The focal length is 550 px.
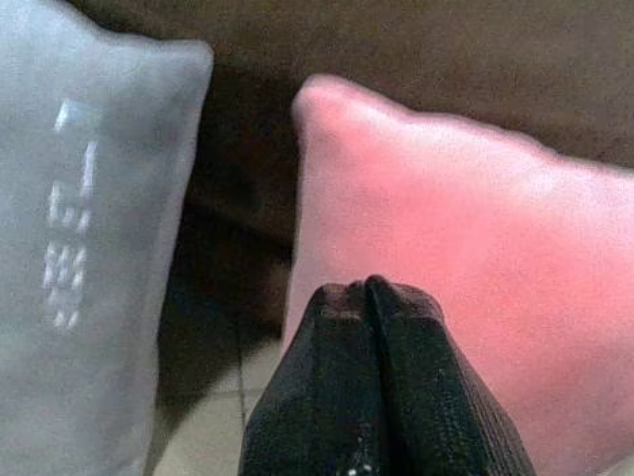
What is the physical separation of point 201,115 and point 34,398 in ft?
0.764

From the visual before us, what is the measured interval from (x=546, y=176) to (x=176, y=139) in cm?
21.0

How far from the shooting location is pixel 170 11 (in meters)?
0.334

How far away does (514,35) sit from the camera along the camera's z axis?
0.307m

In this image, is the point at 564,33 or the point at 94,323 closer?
the point at 564,33

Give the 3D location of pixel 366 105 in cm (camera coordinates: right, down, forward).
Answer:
(2.4, -6.5, 27.3)

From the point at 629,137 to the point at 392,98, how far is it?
0.454ft

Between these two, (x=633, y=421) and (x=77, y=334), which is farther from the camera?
(x=77, y=334)

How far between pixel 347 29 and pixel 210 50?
0.080 meters

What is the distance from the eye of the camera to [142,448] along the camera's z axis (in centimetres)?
46.9

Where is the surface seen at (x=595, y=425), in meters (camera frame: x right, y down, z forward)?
(0.148, 0.099, 0.289)

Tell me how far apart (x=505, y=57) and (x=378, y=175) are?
106 mm

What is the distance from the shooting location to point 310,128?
0.276 metres

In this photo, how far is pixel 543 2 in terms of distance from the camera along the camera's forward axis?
0.316 m

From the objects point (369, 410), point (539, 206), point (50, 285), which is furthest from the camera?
point (50, 285)

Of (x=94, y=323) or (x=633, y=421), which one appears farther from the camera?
(x=94, y=323)

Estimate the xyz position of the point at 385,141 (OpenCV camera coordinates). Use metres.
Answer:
(0.033, -0.047, 0.272)

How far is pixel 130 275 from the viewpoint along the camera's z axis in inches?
14.57

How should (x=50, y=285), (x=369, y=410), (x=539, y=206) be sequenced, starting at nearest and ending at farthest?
1. (x=369, y=410)
2. (x=539, y=206)
3. (x=50, y=285)

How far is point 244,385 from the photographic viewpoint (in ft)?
1.860

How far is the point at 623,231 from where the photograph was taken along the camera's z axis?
10.75 inches

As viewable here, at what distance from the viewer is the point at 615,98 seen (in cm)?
31.0

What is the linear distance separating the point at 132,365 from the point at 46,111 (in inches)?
7.69
